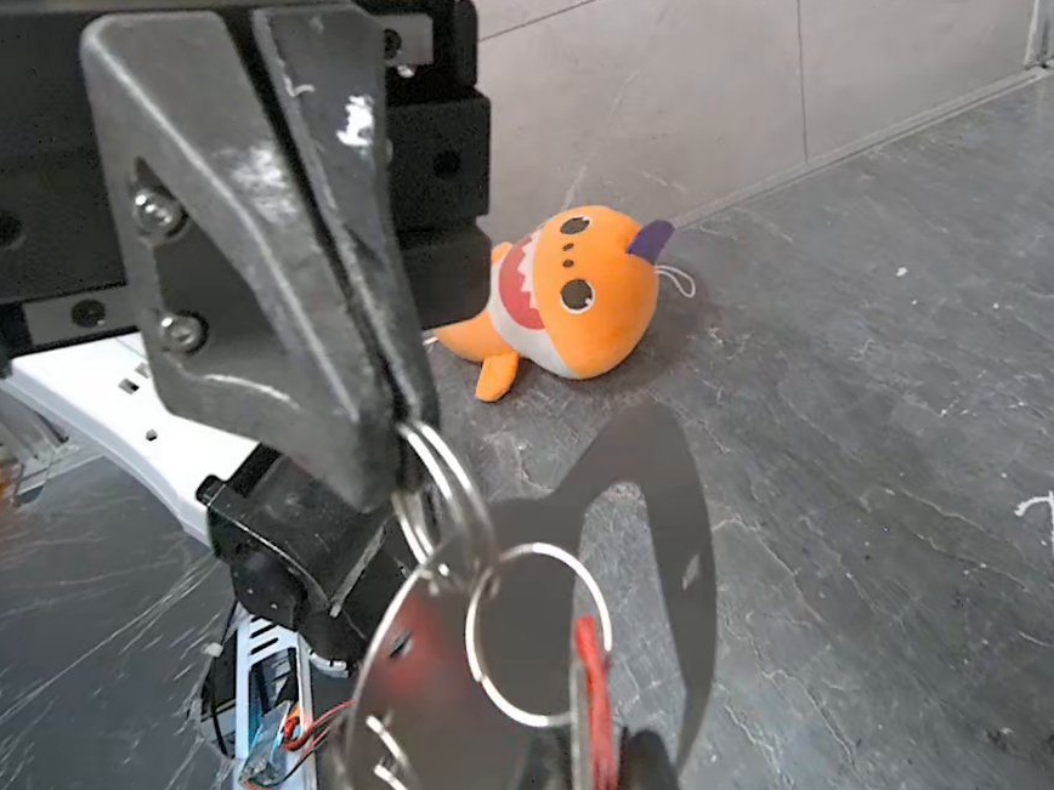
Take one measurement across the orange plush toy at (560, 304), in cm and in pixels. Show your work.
Actual span: about 16.9 cm
Opposite edges: (462, 356), (660, 252)
Span in the image = sqrt((660 - 462)^2 + (356 - 252)^2) = 224 px
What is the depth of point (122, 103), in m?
0.12
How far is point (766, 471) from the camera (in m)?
0.51
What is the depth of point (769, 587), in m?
0.46
